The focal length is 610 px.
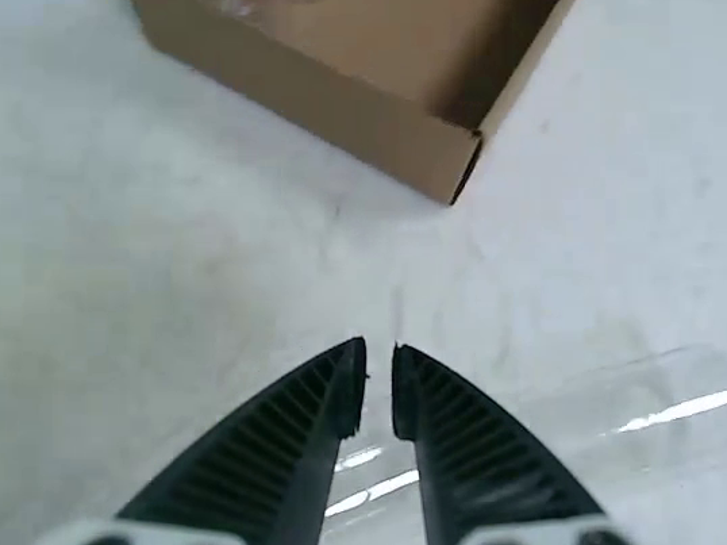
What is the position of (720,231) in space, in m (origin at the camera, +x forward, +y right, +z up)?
(0.261, 0.158, 0.018)

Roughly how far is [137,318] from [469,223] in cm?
13.0

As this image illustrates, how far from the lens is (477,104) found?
267mm

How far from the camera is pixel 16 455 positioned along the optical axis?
0.198m

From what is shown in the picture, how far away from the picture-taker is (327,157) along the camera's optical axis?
0.249 metres

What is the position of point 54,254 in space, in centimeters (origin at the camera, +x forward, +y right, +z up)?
(22.1, -10.8, 0.6)

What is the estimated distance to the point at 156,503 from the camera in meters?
0.085

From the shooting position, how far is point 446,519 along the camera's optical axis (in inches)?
3.34

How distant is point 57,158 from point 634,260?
9.09 inches

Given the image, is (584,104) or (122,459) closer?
(122,459)

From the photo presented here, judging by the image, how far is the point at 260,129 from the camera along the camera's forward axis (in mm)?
250

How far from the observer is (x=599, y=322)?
238 millimetres

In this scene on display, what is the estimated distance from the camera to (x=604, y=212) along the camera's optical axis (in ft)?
0.842

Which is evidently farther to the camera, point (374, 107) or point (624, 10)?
point (624, 10)

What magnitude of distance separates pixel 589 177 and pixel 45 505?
0.237 meters

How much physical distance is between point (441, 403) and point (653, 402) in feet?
0.499
